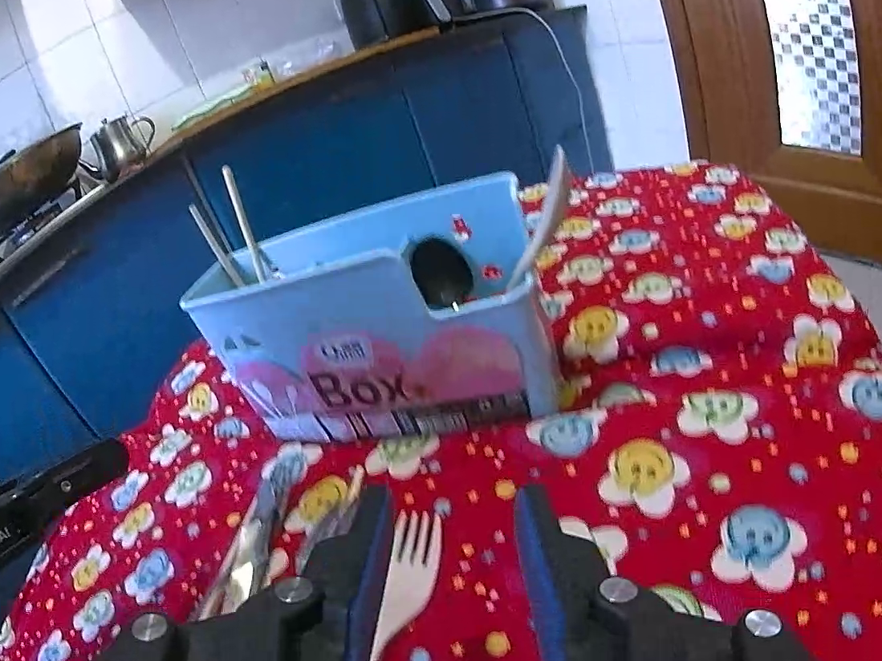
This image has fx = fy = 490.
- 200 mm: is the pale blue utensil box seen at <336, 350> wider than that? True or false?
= False.
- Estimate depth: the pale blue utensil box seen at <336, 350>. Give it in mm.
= 237
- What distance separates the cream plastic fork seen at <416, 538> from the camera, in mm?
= 213
